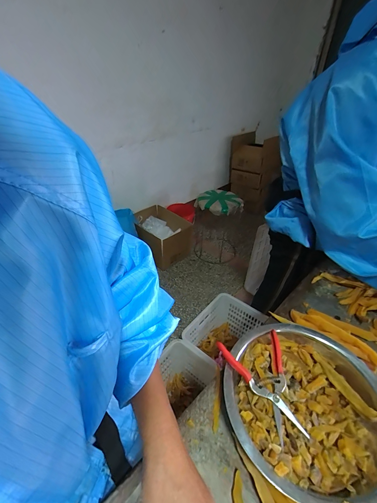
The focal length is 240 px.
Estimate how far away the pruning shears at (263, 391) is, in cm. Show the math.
Opposite edges: (273, 330), (308, 440)
Actual size across the line of sight ≈ 20.2 cm
Apparent size = √((308 − 273)² + (440 − 330)²) = 115 px
Distance from the camera = focal length × actual size ÷ apparent size = 240 × 20.2 ÷ 115 = 42.2 cm
